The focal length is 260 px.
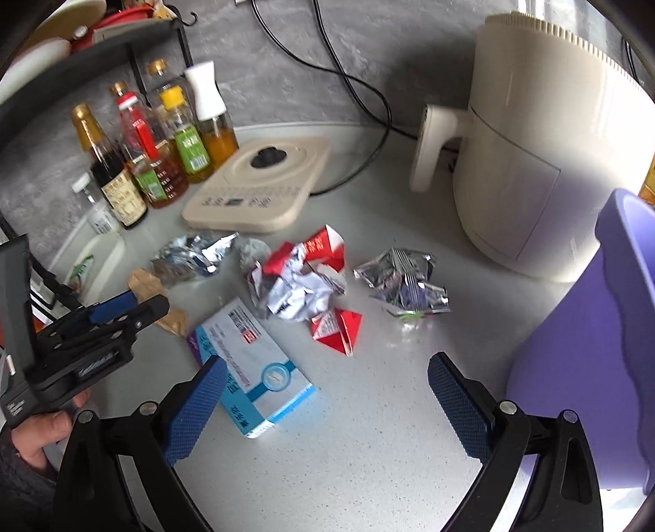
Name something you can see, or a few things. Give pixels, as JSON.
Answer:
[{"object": "purple bin", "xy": [599, 351]}, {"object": "cream air fryer", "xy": [536, 142]}]

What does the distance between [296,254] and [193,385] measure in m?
0.135

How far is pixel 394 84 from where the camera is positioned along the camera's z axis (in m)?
0.304

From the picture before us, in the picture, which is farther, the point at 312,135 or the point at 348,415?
the point at 312,135

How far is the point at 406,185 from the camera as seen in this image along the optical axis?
33.4 centimetres

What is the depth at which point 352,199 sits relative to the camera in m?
0.321

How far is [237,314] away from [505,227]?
257 mm

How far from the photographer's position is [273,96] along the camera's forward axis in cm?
36.4

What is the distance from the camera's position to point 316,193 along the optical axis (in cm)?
32.4

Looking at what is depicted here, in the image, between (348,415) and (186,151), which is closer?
(348,415)

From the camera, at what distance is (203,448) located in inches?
5.94

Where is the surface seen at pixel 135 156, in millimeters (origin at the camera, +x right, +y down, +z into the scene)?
(-305, -181, 297)

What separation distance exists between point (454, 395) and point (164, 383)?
0.237 meters

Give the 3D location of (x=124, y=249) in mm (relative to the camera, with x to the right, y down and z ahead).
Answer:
(-325, -33, 318)

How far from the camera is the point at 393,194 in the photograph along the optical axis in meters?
0.322

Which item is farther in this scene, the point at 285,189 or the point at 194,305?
the point at 285,189

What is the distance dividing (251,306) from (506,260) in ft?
0.854

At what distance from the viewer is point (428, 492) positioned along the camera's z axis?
0.391 feet
